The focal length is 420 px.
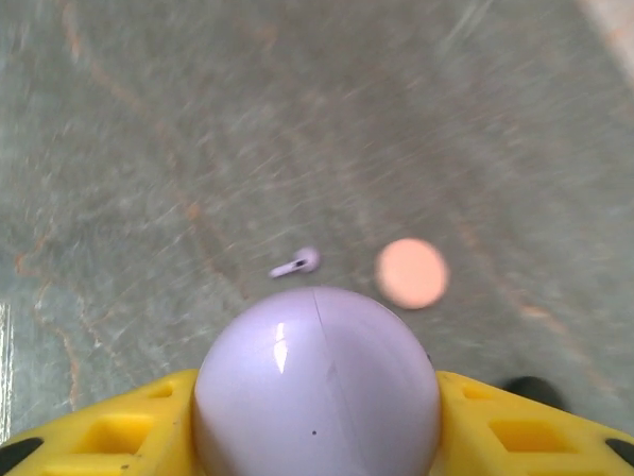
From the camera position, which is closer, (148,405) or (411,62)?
(148,405)

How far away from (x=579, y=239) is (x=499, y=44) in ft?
0.748

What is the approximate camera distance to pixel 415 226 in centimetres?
31.9

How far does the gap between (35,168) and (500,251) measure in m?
0.339

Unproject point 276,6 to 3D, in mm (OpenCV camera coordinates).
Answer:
(-37, -211, 377)

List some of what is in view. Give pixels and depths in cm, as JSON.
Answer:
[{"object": "lavender charging case", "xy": [314, 349], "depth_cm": 7.6}]

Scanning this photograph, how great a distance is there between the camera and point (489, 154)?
37.1 cm

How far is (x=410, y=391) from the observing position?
0.076m

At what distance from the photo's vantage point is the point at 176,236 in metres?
0.270

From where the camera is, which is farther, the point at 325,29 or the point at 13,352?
the point at 325,29

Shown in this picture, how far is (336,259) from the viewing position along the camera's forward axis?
0.292m

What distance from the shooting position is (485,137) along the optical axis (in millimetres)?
378

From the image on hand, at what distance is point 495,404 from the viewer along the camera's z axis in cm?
7.4

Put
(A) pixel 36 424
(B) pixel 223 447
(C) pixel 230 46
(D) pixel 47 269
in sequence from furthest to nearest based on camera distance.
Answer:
(C) pixel 230 46
(D) pixel 47 269
(A) pixel 36 424
(B) pixel 223 447

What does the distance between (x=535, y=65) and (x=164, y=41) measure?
37.8 centimetres

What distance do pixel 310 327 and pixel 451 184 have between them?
11.70 inches

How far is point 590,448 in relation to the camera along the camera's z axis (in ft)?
0.198

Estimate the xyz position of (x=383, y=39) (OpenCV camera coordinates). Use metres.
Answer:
(0.064, -0.190, 0.396)
